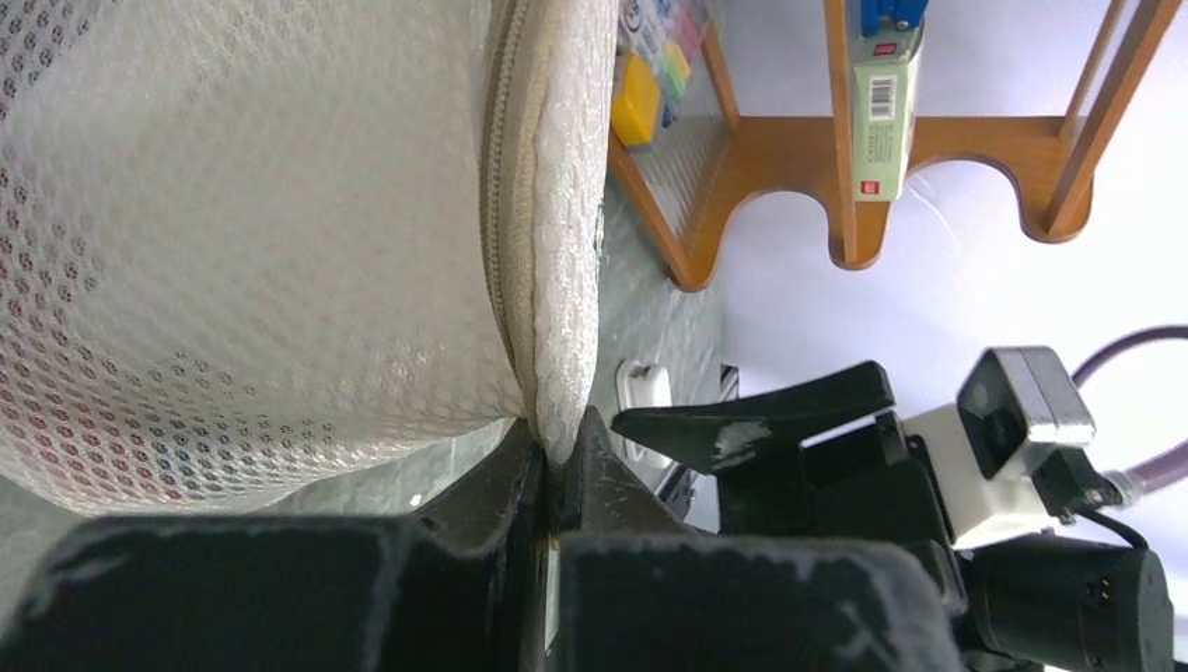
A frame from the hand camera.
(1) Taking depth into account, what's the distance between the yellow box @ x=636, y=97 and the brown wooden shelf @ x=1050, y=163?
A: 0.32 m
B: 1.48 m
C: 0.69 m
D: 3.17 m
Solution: A
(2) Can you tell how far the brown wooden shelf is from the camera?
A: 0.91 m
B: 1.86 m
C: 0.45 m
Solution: C
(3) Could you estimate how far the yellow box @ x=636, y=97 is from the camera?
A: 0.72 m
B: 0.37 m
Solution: B
